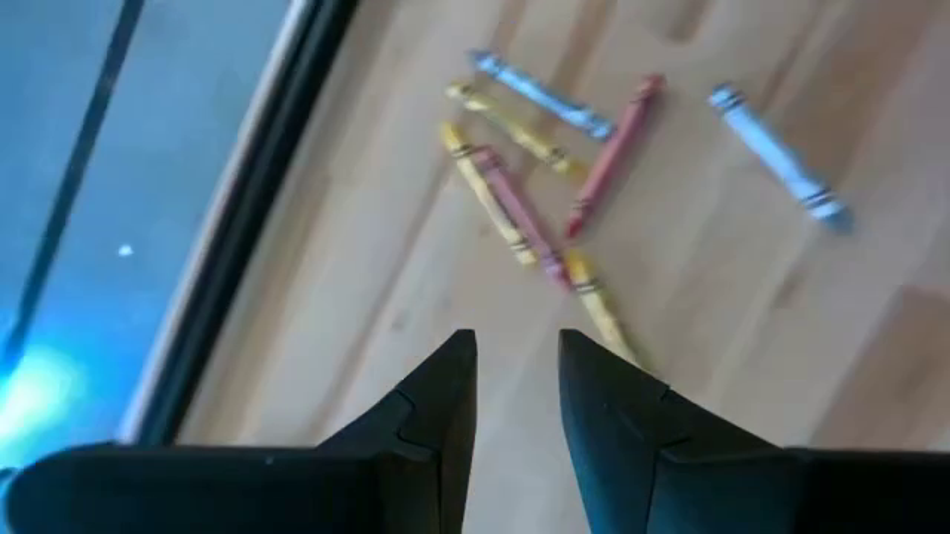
When the yellow crayon seen at (460, 149) is pulled away from the red crayon seen at (631, 120), which side of the yellow crayon seen at (460, 149) goes last, left or right?
Right
Sliding the yellow crayon seen at (460, 149) away from the red crayon seen at (631, 120)? Push it left or right, as the camera sees it?
Left
